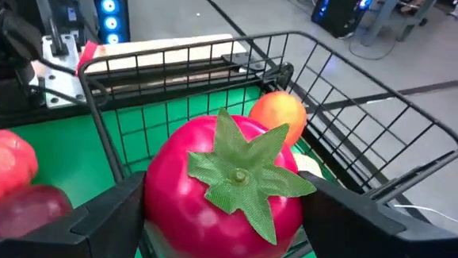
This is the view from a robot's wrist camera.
Input: How far are you from the red toy tomato? Measure from the fingertips. No need to be exact.
Output: 3 centimeters
Input: distance from fingertips to the leaf cap? No need to be exact.
Output: 2 centimeters
